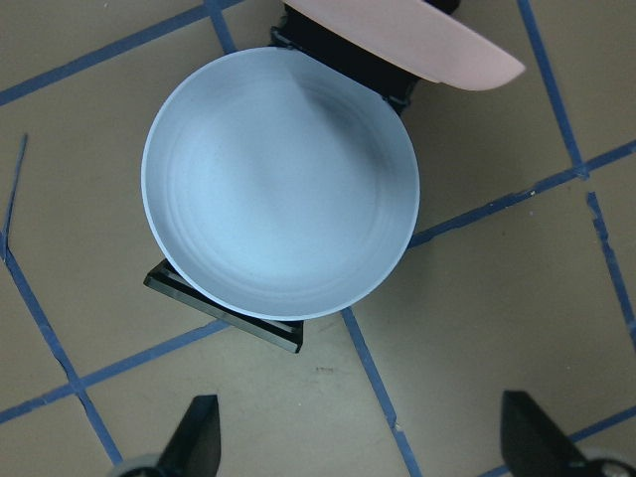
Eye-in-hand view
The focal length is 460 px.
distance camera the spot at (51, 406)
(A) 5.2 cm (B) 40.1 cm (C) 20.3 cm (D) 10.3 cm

B

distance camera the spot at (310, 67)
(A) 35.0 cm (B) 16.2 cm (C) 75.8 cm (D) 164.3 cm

A

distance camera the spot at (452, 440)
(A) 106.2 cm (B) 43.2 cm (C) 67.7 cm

B

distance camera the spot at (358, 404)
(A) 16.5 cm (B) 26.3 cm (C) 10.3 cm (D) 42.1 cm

D

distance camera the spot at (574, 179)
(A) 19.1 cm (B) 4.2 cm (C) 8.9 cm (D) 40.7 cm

D

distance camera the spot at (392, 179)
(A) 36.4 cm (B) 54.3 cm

A

